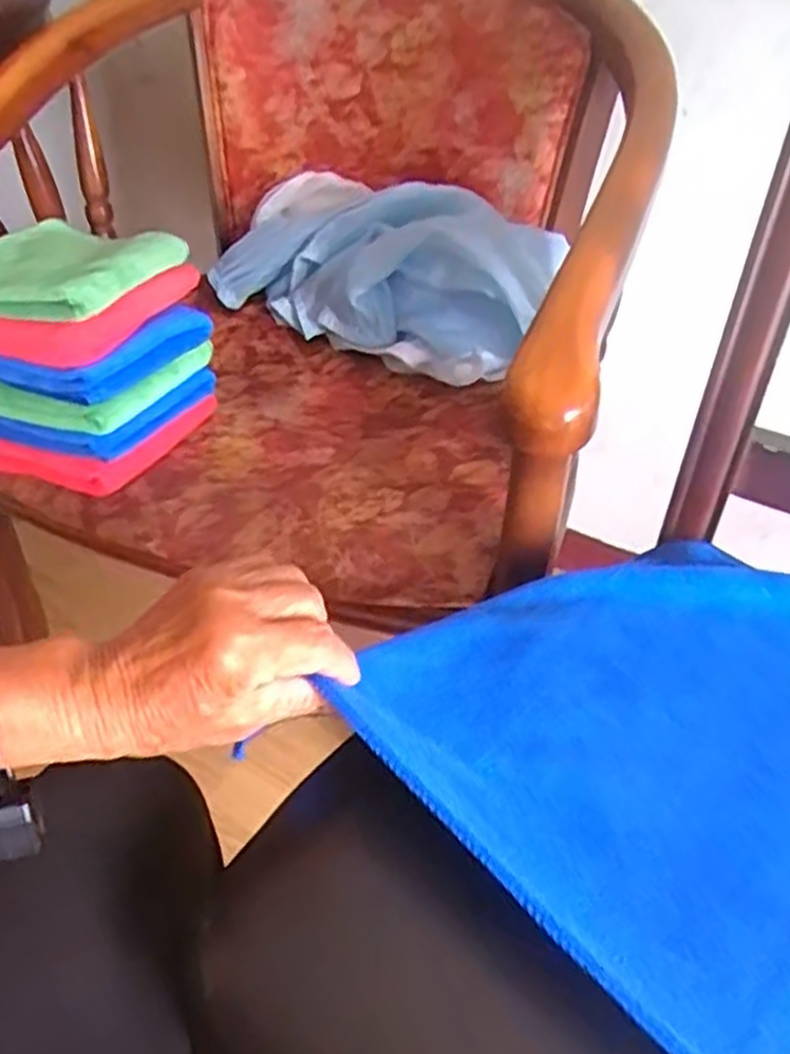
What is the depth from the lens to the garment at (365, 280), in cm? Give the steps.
Edges: (254, 219), (534, 317)
Actual span across the line of sight ≈ 30.9 cm
Apparent span = √((534 − 254)² + (317 − 219)²) = 297 px
Focal length ≈ 840 px
Depth = focal length × actual span / apparent span = 840 × 30.9 / 297 = 87.4 cm
